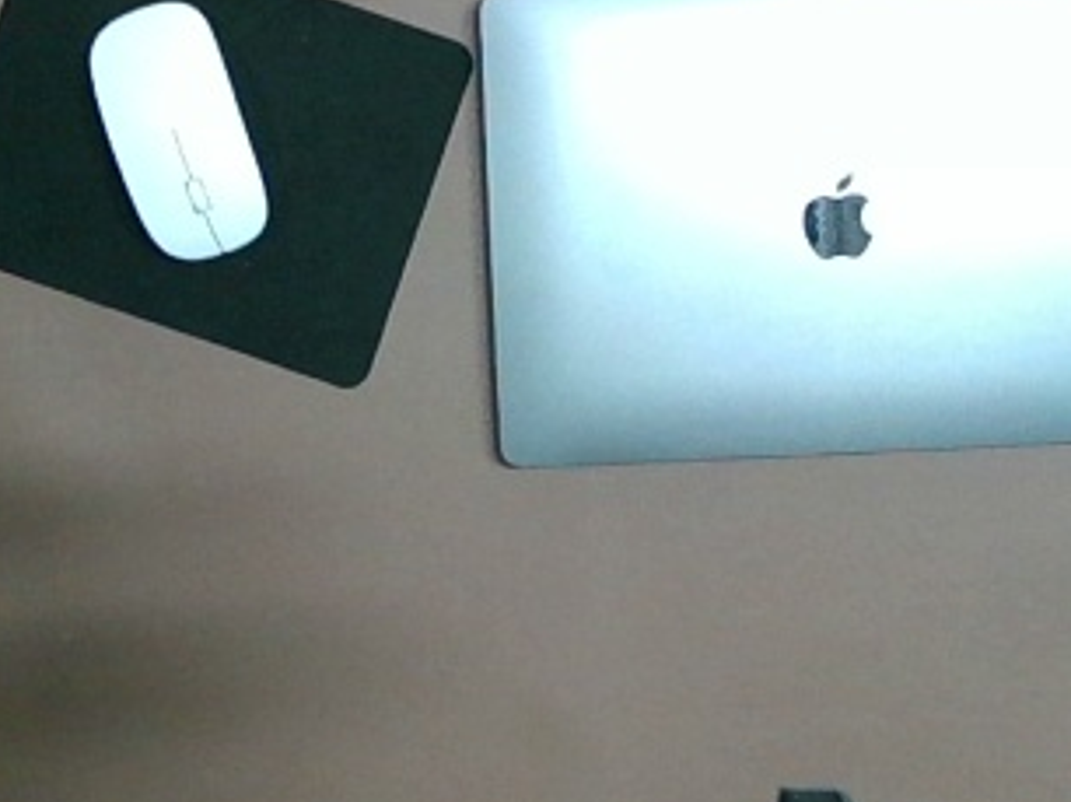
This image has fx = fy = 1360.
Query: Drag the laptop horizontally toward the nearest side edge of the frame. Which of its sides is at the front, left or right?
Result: right
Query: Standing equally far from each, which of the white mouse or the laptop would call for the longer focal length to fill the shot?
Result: the white mouse
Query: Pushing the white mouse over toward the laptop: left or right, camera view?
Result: right
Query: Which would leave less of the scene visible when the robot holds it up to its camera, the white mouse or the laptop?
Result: the laptop
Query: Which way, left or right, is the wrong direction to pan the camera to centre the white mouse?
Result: right
